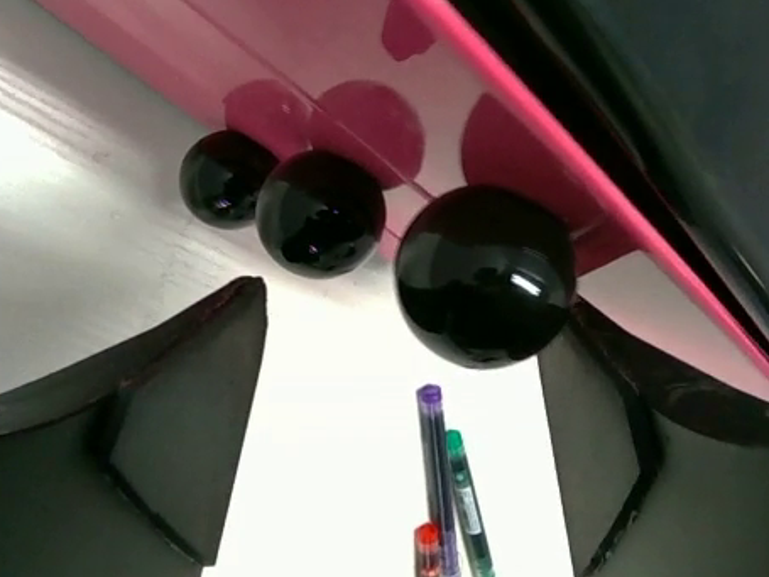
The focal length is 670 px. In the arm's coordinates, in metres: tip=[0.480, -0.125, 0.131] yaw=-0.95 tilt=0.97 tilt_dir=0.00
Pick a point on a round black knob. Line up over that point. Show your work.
Round black knob: at (485, 259)
Going straight down, the gripper lands at: (201, 230)
Gap right in the image ≈ -0.015 m (measured in the arm's xy plane; from this camera angle, the point appears right of the landing spot)
Gap up in the image ≈ 0.017 m (measured in the arm's xy plane; from this camera angle, the point appears below the landing spot)
Image right, in the arm's axes = (cos(yaw), sin(yaw)) = (cos(-0.95), sin(-0.95)) = (0.582, -0.813)
Image up, in the arm's axes = (-sin(yaw), cos(yaw)) = (0.813, 0.582)
Move = gap right * image right + gap up * image up = -0.015 * (0.582, -0.813) + 0.017 * (0.813, 0.582) = (0.005, 0.022) m
Goal = tip + move = (0.480, -0.125) + (0.005, 0.022) = (0.485, -0.103) m
Length of the move = sqrt(0.005^2 + 0.022^2) = 0.023 m
Lined up to begin with (within 0.02 m)? 0.023 >= 0.02, so no
